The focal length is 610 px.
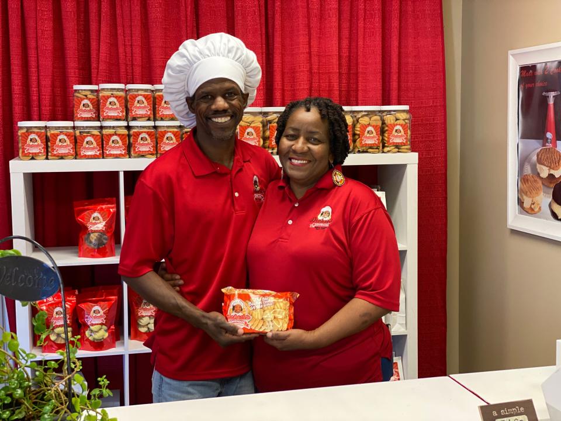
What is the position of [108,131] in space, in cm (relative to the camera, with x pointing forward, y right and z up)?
(245, -69, 32)

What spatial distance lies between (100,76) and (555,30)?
1.90m

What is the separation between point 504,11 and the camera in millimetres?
2758

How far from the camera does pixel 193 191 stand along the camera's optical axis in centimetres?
172

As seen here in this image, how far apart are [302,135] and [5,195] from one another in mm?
1571

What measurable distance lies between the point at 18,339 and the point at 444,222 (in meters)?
2.04

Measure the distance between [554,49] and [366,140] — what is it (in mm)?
804

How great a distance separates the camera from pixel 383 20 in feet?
9.85

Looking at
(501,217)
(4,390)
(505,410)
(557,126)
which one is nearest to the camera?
(4,390)

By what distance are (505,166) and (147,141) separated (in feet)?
5.24

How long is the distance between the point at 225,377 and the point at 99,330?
94 cm

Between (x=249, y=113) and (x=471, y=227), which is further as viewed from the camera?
(x=471, y=227)

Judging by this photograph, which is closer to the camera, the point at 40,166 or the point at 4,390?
the point at 4,390

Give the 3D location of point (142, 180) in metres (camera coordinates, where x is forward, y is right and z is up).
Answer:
(1.71, -0.39, 0.08)

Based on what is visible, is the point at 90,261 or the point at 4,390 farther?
the point at 90,261

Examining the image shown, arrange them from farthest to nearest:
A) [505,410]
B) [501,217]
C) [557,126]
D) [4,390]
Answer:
[501,217] > [557,126] > [505,410] > [4,390]

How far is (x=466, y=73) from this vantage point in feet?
10.2

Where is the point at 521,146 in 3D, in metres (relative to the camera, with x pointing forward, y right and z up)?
(2.61, 1.03, 0.27)

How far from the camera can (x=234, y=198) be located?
69.9 inches

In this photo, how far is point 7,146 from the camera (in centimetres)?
268

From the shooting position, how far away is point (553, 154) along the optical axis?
94.3 inches

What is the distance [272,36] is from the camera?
2.90m

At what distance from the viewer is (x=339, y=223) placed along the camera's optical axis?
1.69 metres
